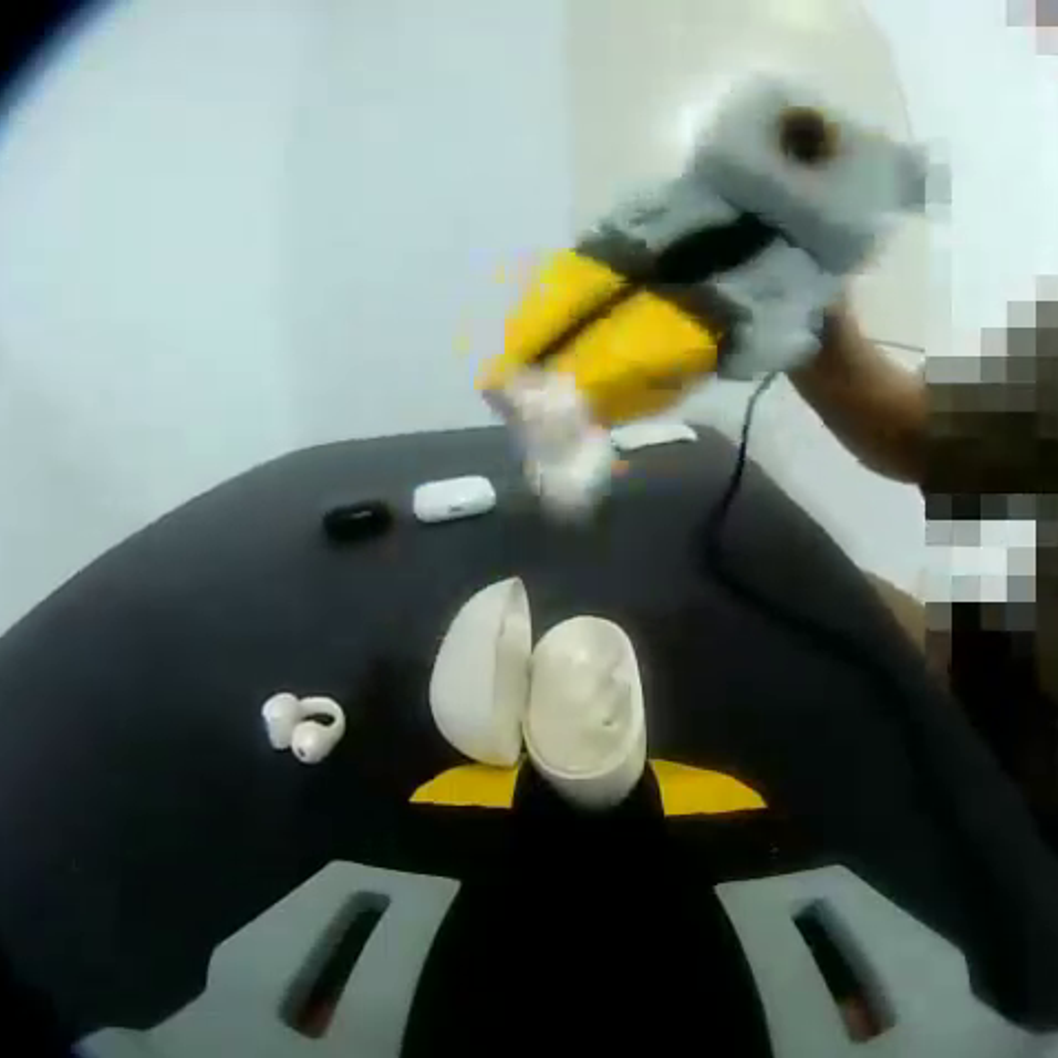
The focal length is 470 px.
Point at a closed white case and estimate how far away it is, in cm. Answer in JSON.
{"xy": [454, 499], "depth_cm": 31.6}
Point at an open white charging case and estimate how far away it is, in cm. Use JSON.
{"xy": [536, 696], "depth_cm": 10.7}
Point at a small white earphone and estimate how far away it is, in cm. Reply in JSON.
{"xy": [572, 461], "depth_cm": 9.2}
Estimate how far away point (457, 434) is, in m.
0.622
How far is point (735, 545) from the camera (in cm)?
26.0
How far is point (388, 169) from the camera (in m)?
0.481
